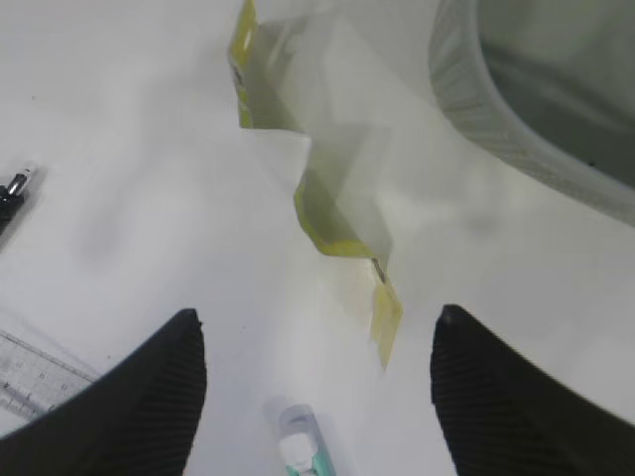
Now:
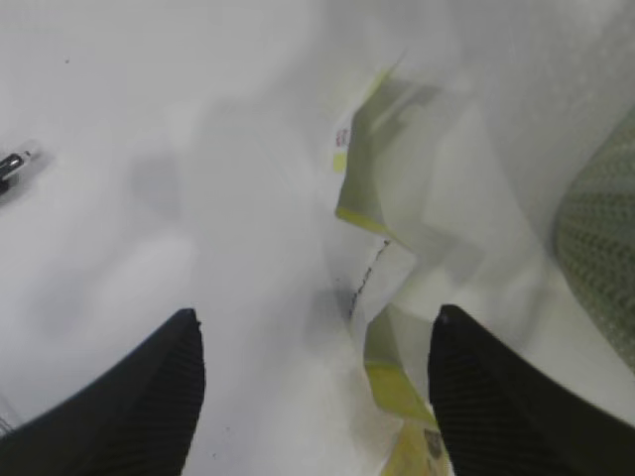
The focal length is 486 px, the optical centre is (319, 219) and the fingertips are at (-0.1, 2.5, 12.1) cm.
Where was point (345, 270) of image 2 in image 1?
[286, 176]
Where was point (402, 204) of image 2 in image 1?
[314, 115]
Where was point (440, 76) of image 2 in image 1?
[304, 7]
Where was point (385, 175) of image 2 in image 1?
[290, 96]
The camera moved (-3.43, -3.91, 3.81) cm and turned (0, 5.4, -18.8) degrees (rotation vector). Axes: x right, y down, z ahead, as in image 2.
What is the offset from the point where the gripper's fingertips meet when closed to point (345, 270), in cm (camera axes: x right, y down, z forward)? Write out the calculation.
In image 1: (286, 176)
Lens distortion: small
With the camera's turn undone = (286, 176) rotated by (0, -5.4, 18.8) degrees = (256, 160)
Shift in y = 160 − 270 = -110 px
Pixels from centre = 160 − 219 = -59 px
Depth = (focal length × move down − pixels from centre × move ahead) / shift = (486 × (-3.91) − (-59) × 3.81) / (-110) = (-1900.26 − (-224.79)) / (-110) = -1675.47 / (-110) = 15.2 cm
Right of the camera = (x − centre x) × depth / focal length = (345 − 319) × 15.2 / 486 = 0.8 cm
Down from the camera = (y − centre y) × depth / focal length = (270 − 219) × 15.2 / 486 = 1.6 cm
From the fingertips = (right, down, depth) − fingertips = (0.8, 1.6, 15.2) − (-0.1, 2.5, 12.1) = (0.9, -0.9, 3.1) cm
Between the fingers? no
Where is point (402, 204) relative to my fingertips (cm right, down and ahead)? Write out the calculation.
In image 1: (314, 115)
Lens distortion: small
With the camera's turn undone = (314, 115) rotated by (0, -5.4, 18.8) degrees = (303, 111)
Shift in x = 303 − 402 = -99 px
Pixels from centre = 303 − 319 = -16 px
Depth = (focal length × move right − pixels from centre × move ahead) / shift = (486 × (-3.43) − (-16) × 3.81) / (-99) = (-1666.98 − (-60.96)) / (-99) = -1606.02 / (-99) = 16.2 cm
Right of the camera = (x − centre x) × depth / focal length = (402 − 319) × 16.2 / 486 = 2.8 cm
Down from the camera = (y − centre y) × depth / focal length = (204 − 219) × 16.2 / 486 = -0.5 cm
From the fingertips = (right, down, depth) − fingertips = (2.8, -0.5, 16.2) − (-0.1, 2.5, 12.1) = (2.9, -3.0, 4.1) cm
Between the fingers? no
